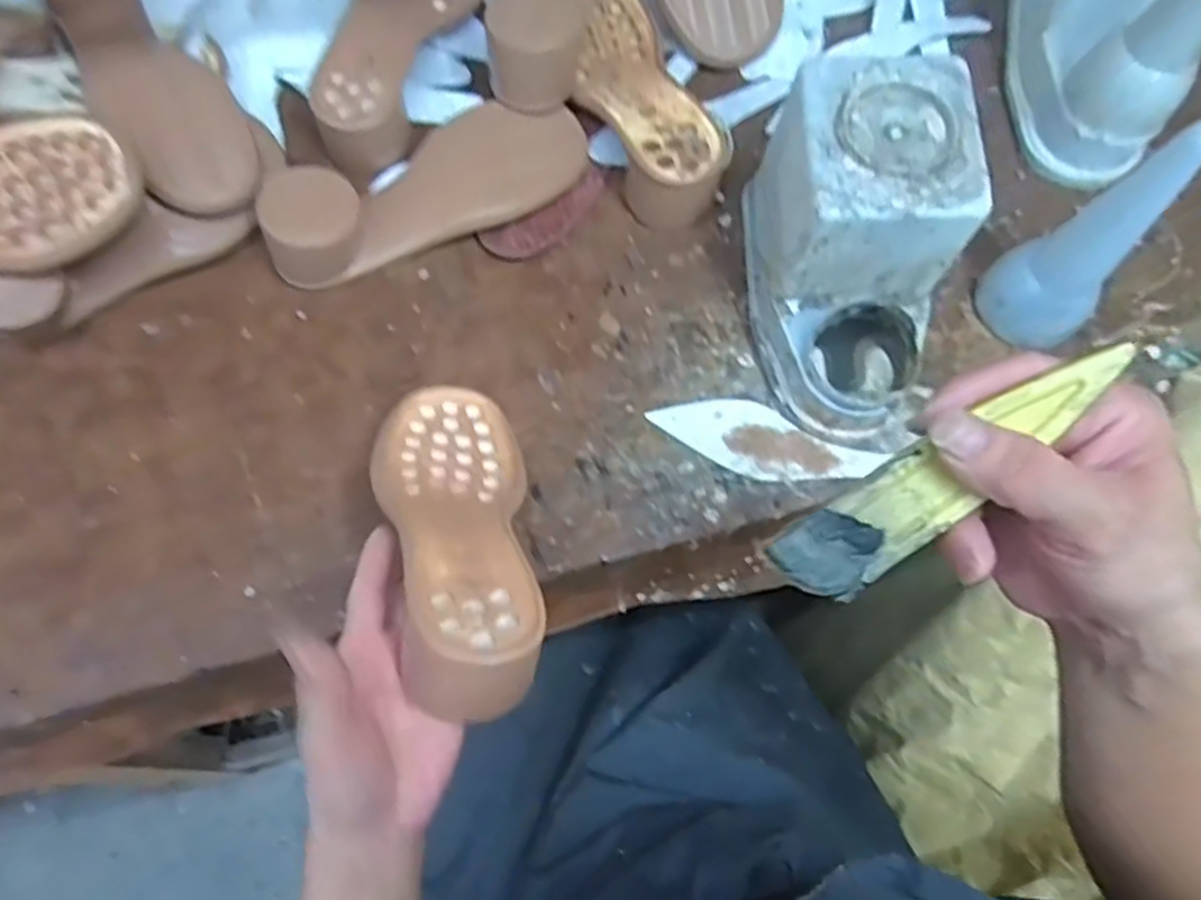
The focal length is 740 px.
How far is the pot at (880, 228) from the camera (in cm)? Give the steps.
Edge pixels: (953, 55), (808, 430)
True span ≈ 25.4 cm
Apparent span = √((953 − 808)² + (430 − 55)²) = 402 px
Distance from the camera = focal length × true span ÷ apparent span = 740 × 25.4 ÷ 402 = 46.8 cm
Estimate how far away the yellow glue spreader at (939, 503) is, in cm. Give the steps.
Edge pixels: (791, 582), (1134, 345)
True span ≈ 14.9 cm
Apparent span = √((1134 − 791)² + (582 − 345)²) = 417 px
Distance from the camera = focal length × true span ÷ apparent span = 740 × 14.9 ÷ 417 = 26.4 cm
